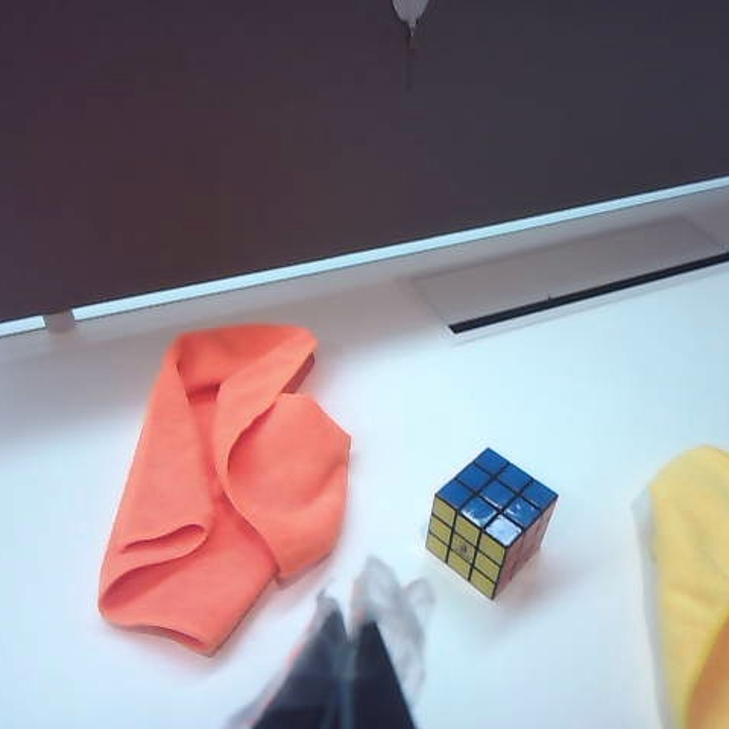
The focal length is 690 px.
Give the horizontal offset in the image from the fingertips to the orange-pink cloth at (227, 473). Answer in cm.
Looks like 11.5 cm to the left.
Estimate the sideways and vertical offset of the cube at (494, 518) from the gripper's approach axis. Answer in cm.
The sideways and vertical offset from the gripper's axis to the cube at (494, 518) is 5.5 cm to the right and 20.5 cm down.
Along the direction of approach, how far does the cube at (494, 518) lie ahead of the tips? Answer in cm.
25.7 cm forward.
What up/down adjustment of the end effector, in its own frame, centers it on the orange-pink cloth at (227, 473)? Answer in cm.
The TCP, moving up or down in the tool frame to center on the orange-pink cloth at (227, 473), needs to go 19.6 cm down.
